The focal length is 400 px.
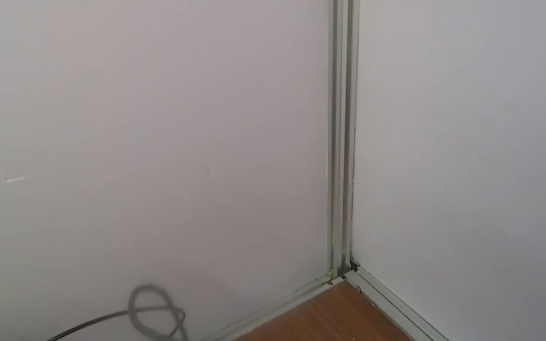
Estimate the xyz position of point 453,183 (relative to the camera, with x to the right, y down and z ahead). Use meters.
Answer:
(0.210, 0.011, 0.550)

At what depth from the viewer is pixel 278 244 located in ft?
2.176

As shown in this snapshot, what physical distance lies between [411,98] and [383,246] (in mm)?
240

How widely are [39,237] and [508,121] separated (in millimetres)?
528

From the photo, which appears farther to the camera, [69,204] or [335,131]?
[335,131]

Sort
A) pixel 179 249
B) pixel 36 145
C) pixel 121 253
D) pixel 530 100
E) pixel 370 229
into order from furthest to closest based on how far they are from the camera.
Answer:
pixel 370 229
pixel 179 249
pixel 121 253
pixel 530 100
pixel 36 145

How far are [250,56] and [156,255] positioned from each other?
0.280 metres

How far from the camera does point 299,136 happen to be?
0.605m

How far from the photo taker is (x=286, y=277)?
2.312 feet

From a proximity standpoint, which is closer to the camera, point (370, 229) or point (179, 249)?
point (179, 249)

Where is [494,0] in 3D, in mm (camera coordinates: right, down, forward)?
(209, -157, 439)

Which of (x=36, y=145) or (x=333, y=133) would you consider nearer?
(x=36, y=145)

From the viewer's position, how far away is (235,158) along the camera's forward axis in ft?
1.827

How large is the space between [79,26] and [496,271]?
0.542 meters

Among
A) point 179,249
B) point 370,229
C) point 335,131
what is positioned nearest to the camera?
point 179,249

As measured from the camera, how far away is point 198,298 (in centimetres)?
61.3

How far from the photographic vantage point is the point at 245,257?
2.086 ft

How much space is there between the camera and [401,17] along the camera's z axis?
52.4cm

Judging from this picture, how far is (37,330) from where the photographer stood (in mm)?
484

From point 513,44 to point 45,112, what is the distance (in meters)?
0.477

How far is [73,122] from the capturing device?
16.44 inches

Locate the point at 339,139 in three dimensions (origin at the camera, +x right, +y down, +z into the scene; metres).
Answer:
(0.094, -0.046, 0.644)

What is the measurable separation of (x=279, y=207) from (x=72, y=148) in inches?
12.76
